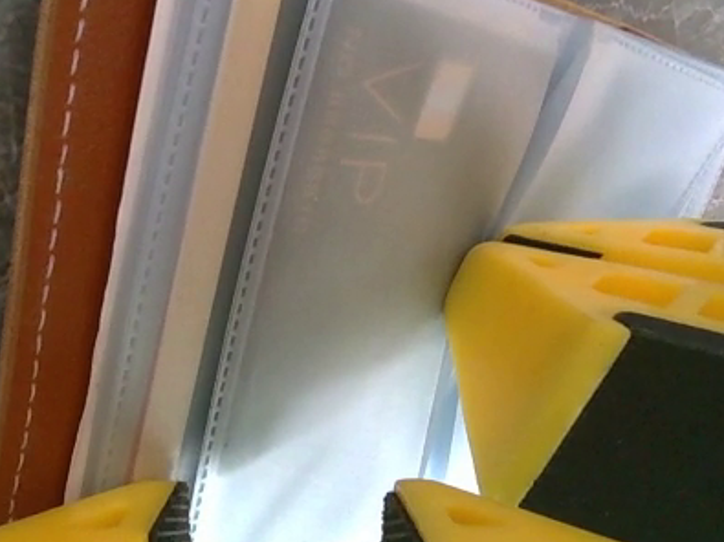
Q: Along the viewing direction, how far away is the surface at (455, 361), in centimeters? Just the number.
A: 11.9
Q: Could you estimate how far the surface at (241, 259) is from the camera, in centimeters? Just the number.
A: 8.9
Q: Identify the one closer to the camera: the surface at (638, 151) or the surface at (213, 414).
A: surface at (213, 414)
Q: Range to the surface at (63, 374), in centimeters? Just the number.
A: 8.1
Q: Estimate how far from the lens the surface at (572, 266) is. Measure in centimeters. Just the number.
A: 11.0
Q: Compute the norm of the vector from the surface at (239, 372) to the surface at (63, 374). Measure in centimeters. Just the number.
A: 2.4
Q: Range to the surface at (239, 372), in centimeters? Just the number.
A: 9.7
